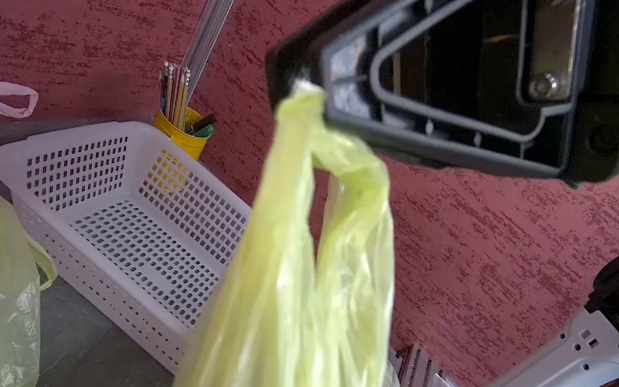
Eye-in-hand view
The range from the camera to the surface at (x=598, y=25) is 0.118 m.
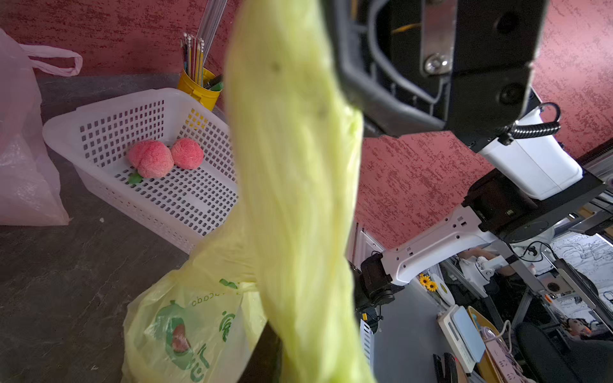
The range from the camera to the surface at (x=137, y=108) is 0.377 m.
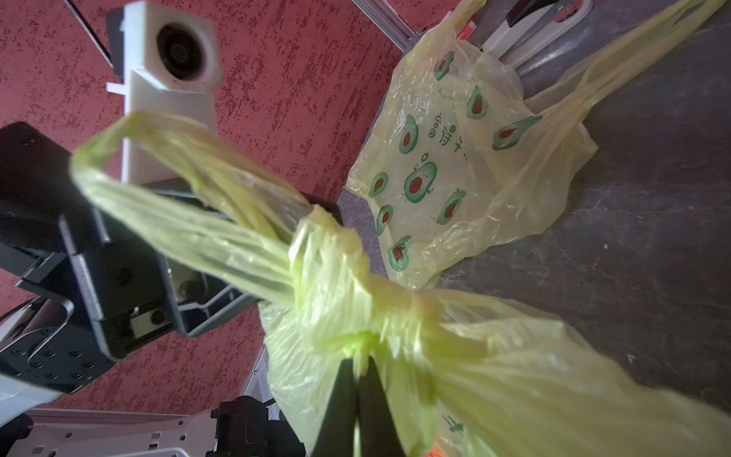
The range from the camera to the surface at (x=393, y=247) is 0.424 m.
